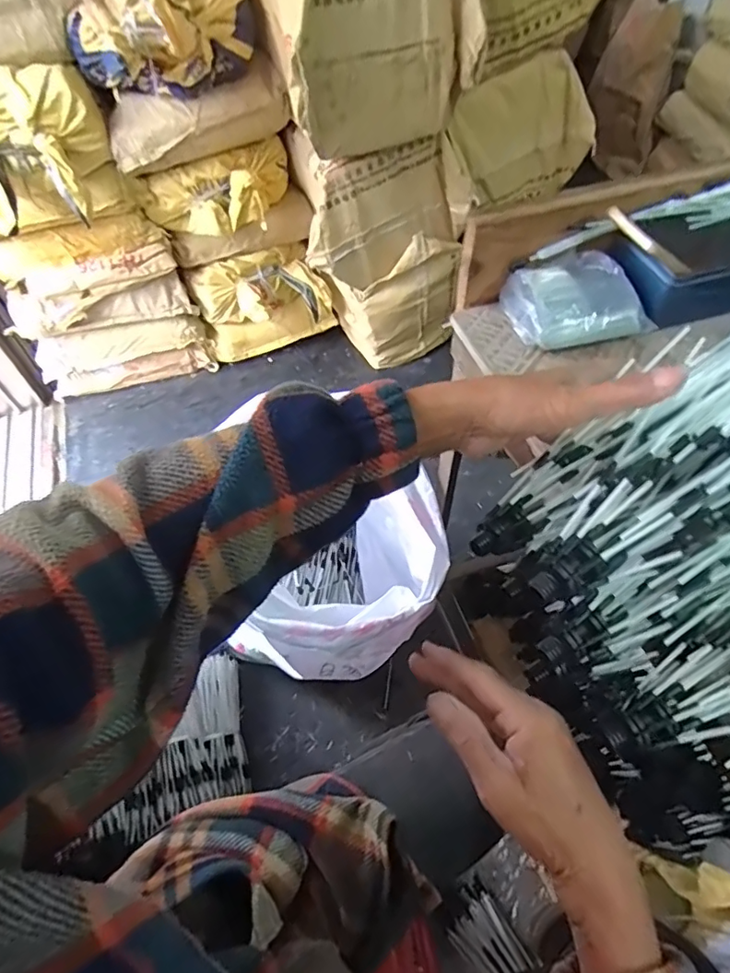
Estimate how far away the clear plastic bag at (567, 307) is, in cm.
51.4
